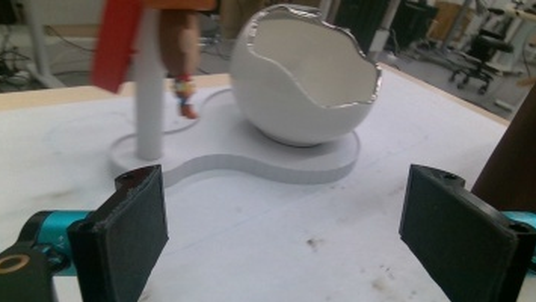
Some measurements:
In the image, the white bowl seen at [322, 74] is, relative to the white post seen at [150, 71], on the right.
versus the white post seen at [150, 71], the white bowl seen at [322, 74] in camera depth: farther
